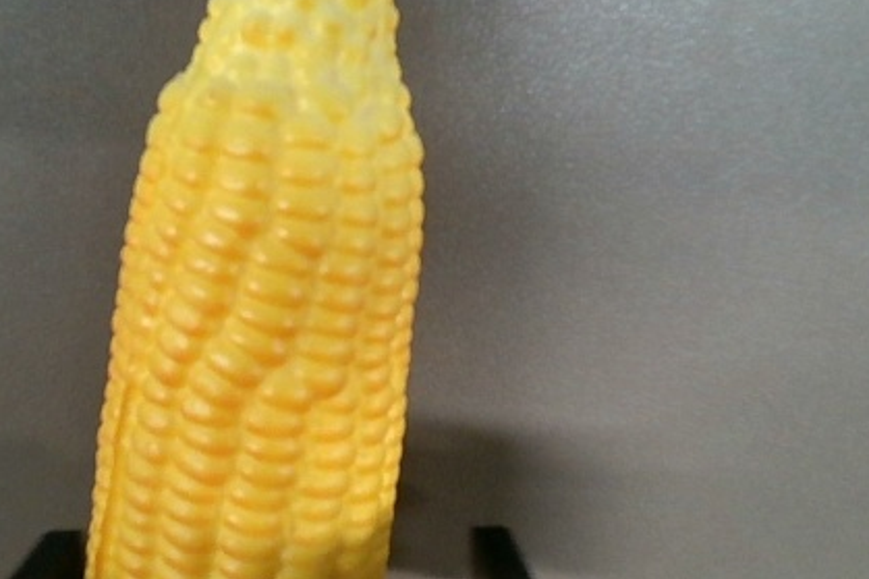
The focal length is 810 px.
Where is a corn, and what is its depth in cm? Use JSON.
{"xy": [256, 360], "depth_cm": 10.2}
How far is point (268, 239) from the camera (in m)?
0.099
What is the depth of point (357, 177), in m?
0.100
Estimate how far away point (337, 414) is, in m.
0.107
